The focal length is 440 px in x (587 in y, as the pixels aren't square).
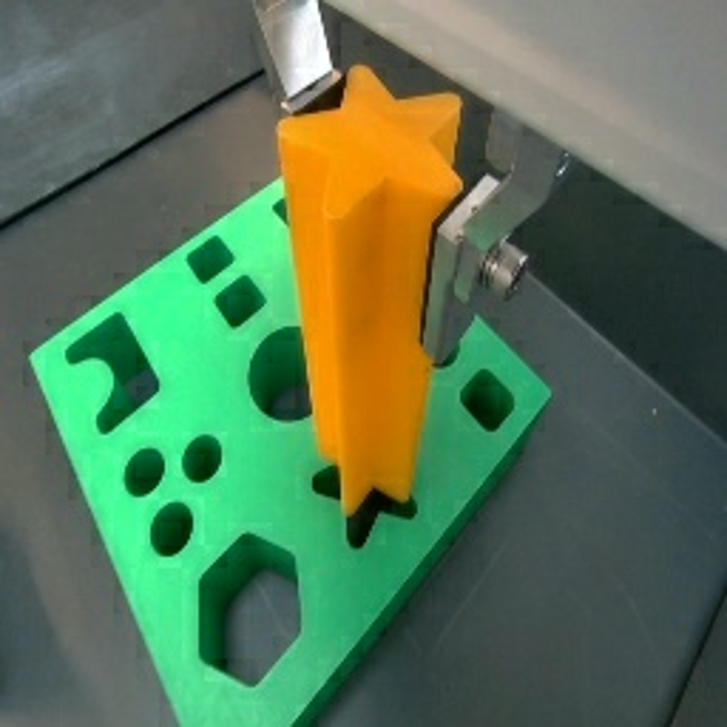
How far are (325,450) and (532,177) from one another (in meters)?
0.156

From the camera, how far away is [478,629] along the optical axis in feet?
0.834

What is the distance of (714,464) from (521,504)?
0.451 ft

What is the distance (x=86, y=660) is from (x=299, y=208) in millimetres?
239

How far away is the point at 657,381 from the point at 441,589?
7.99 inches

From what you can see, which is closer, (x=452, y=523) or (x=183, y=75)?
(x=452, y=523)

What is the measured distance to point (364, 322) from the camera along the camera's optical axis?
0.464ft

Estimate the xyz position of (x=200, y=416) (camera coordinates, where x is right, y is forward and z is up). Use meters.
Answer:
(-0.090, 0.257, -0.023)

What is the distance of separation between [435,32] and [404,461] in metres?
0.140

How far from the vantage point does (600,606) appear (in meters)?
0.259

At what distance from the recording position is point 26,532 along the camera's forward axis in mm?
279

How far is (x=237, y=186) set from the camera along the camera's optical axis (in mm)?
419

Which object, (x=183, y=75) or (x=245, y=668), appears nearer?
(x=245, y=668)

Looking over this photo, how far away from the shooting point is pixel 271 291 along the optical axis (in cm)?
29.8

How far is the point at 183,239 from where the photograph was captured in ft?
1.277

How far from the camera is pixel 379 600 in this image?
0.213 meters

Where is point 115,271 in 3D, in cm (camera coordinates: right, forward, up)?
(-20.4, 37.4, 5.9)

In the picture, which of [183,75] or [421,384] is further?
[183,75]

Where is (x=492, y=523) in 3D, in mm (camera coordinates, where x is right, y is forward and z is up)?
(87, 281, -77)

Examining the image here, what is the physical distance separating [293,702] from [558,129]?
0.645 feet

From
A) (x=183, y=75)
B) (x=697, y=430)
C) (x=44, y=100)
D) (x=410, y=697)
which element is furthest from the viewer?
(x=183, y=75)

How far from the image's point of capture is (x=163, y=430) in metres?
0.253

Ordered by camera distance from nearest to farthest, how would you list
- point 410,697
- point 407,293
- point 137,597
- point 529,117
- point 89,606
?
point 529,117 → point 407,293 → point 137,597 → point 410,697 → point 89,606
